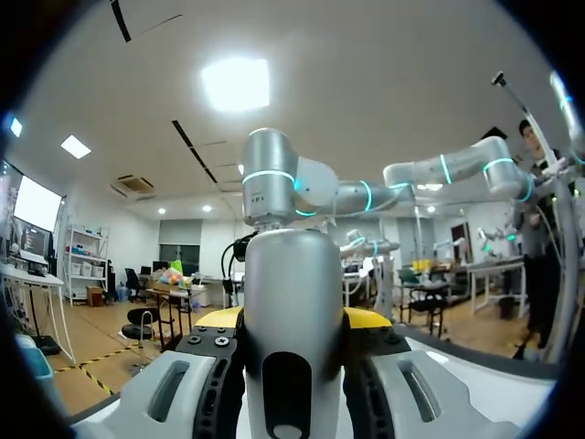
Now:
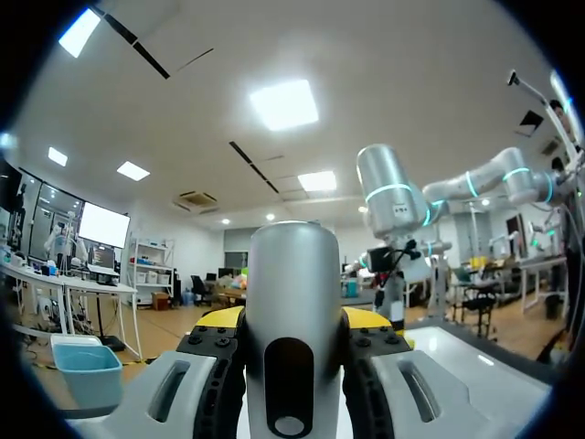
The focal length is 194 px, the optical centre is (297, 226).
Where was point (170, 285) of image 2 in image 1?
[104, 279]
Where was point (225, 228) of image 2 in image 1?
[161, 218]
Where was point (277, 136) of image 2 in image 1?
[222, 119]
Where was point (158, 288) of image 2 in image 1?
[93, 281]
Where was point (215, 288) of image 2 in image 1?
[148, 283]
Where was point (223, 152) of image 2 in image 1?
[166, 132]
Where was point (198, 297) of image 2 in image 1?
[133, 293]
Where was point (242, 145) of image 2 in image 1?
[185, 126]
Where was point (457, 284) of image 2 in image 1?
[402, 286]
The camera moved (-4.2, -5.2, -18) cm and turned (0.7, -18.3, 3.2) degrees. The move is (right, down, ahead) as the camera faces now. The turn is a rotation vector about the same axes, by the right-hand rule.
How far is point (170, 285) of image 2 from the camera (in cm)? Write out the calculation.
Match in image 1: (104, 279)
Lens distortion: too large to triangulate
Estimated depth ≈ 382.9 cm
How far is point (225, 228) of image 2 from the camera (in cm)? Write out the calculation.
Match in image 1: (161, 218)
Lens distortion: too large to triangulate
Estimated depth ≈ 578.4 cm
